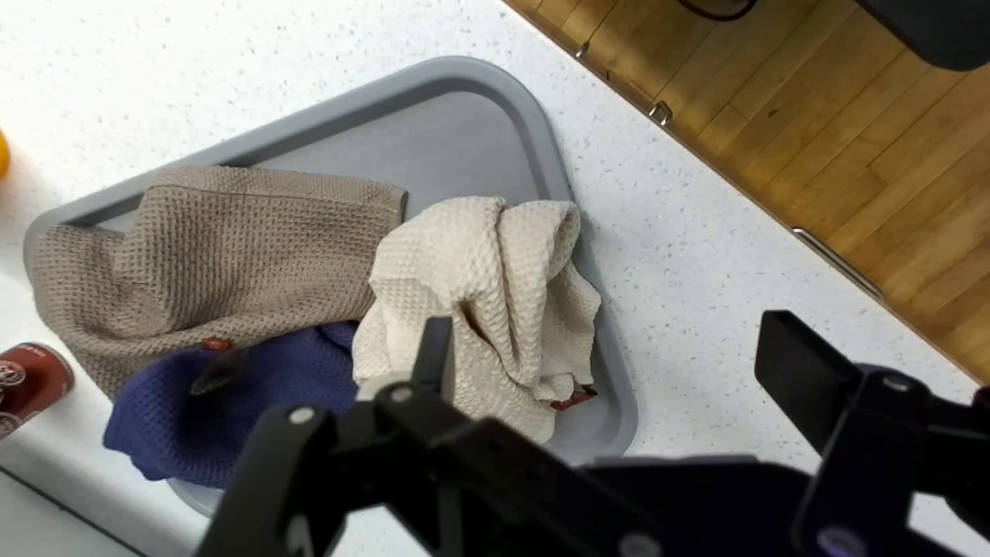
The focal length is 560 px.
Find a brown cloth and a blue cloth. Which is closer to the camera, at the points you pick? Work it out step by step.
Brown cloth: pixel (238, 264), depth ≈ 38.4 cm
Blue cloth: pixel (180, 430), depth ≈ 34.1 cm
Depths: 34.1 < 38.4
Closer: blue cloth
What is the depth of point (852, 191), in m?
1.115
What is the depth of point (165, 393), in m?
0.335
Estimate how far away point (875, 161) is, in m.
1.085
